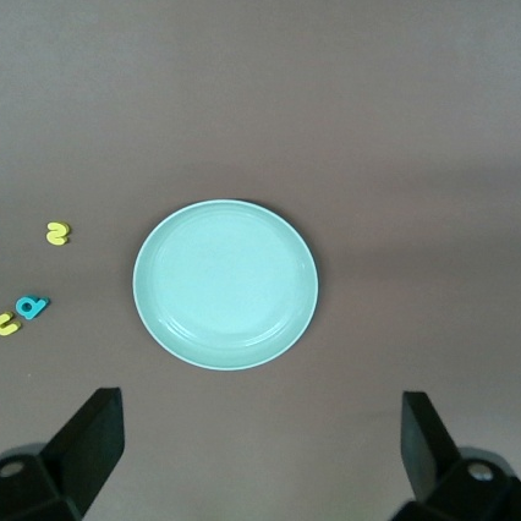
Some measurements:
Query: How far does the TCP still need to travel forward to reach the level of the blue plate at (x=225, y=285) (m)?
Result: 0.366
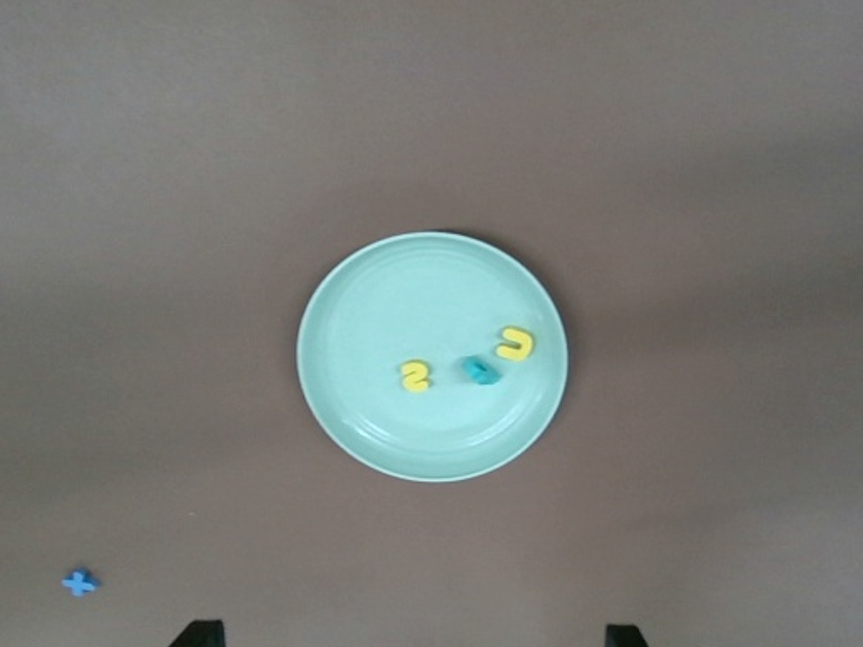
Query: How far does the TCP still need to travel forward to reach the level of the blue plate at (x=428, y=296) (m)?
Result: 0.326
